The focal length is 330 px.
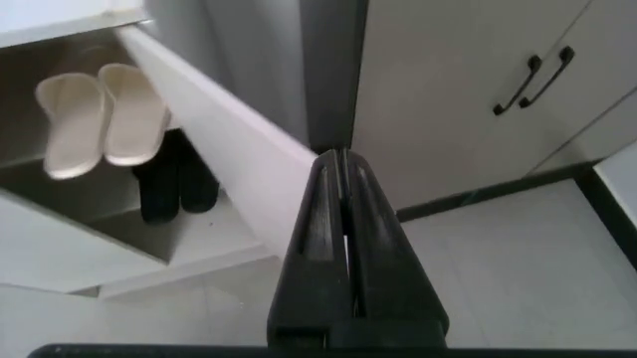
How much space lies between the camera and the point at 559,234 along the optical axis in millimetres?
959

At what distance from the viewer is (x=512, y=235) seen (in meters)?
0.960

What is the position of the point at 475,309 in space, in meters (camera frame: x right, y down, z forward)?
(0.429, 0.363, 0.894)

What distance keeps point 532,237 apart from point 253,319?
2.732 ft

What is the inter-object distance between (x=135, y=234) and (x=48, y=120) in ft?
1.437

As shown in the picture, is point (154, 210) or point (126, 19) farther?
point (154, 210)

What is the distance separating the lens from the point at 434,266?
0.935 metres

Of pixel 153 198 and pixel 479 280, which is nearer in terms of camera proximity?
pixel 153 198

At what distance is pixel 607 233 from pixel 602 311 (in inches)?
8.96

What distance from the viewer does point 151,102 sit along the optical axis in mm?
479

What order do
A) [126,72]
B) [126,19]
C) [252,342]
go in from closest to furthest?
[126,19]
[126,72]
[252,342]

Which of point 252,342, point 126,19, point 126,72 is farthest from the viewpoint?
point 252,342

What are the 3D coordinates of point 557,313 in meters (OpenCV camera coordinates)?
(0.653, 0.373, 0.892)

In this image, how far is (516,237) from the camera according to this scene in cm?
95.7

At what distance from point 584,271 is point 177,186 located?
109.0 cm

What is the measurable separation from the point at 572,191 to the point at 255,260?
3.222 feet

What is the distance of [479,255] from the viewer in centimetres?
94.3

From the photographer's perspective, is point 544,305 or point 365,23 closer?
point 365,23

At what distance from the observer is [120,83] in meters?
0.481

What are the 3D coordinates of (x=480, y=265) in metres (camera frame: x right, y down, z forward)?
(0.462, 0.251, 0.933)

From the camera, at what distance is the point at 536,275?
0.919 m

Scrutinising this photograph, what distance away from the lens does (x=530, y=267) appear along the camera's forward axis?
36.49 inches

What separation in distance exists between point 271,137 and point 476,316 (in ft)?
2.984
